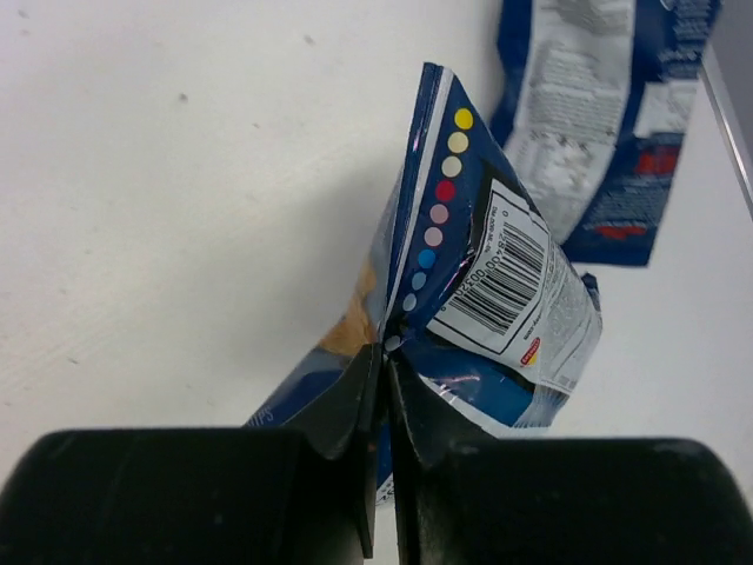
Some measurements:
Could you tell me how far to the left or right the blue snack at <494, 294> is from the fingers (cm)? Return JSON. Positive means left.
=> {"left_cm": -3.9}
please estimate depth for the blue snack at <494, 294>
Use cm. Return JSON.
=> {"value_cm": 16.2}
